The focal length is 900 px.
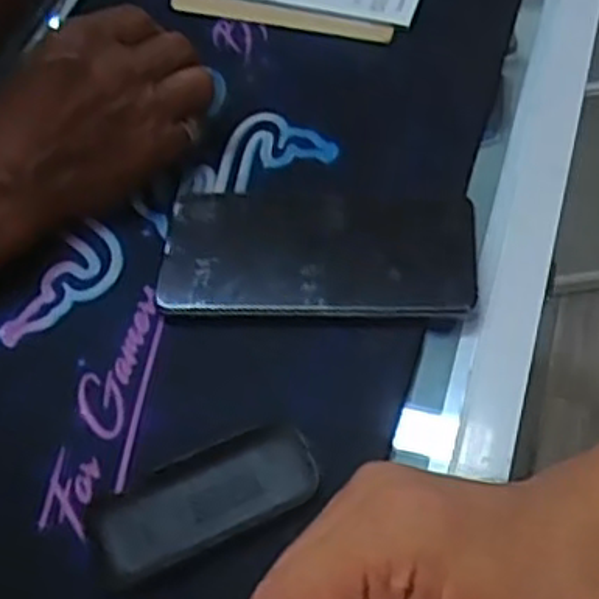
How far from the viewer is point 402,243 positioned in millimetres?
491

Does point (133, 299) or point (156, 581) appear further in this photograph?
point (133, 299)

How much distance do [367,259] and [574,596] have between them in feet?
0.801

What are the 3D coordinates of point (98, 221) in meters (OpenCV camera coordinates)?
(-0.115, -0.046, 0.533)

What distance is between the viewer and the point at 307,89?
0.571 meters

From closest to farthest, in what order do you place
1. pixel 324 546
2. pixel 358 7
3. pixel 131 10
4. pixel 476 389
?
pixel 324 546 → pixel 476 389 → pixel 131 10 → pixel 358 7

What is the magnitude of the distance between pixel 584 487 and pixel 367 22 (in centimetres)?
37.9

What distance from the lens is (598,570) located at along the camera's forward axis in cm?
28.7

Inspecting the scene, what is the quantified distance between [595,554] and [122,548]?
8.89 inches

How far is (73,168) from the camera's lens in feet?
1.654

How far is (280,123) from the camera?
556 mm

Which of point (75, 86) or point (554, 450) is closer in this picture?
point (75, 86)

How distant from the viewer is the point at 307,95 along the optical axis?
56.7 centimetres

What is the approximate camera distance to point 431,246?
486 mm

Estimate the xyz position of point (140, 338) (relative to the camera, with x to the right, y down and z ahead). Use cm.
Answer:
(-8.2, 2.0, 49.0)

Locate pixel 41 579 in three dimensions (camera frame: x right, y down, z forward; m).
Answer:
(-0.113, 0.123, 0.426)

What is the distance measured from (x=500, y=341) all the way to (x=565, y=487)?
15.4cm

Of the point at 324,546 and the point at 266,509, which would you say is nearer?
the point at 324,546

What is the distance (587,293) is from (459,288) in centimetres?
123.7

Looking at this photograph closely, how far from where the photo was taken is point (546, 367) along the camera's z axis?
1545 millimetres

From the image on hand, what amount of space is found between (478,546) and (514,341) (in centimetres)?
20.4

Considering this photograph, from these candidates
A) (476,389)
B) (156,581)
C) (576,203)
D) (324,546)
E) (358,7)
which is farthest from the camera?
(576,203)

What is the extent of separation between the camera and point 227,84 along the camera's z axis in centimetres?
58.6
